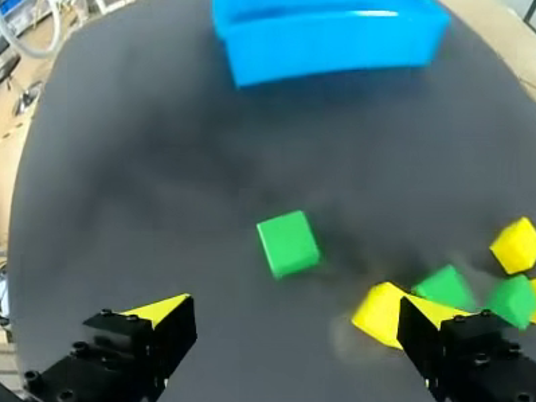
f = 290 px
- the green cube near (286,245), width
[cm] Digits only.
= 3.0
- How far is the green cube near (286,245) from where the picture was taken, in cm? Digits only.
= 16.5
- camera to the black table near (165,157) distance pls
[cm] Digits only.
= 21.8
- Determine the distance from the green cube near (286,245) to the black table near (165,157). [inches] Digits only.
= 5.4
